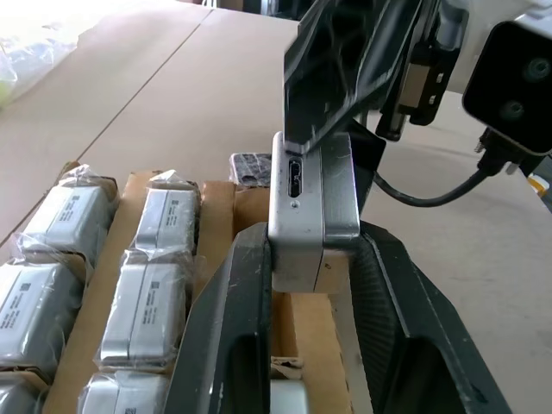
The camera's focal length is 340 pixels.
* **the surface at (133, 97) depth from viewpoint (centimetres):** 32.4
* **the surface at (159, 374) depth estimate (centimetres):** 11.3
* **distance the surface at (51, 330) to the surface at (90, 379) (centimetres):** 2.3
* **the surface at (113, 94) distance to camera (centimetres):** 32.3
* **the surface at (51, 330) camera depth (centimetres):** 12.2
* **est. distance the surface at (133, 97) to the surface at (234, 199) (centimetres):** 20.5
* **more remote of the surface at (90, 379) and the surface at (486, 311):** surface at (486, 311)
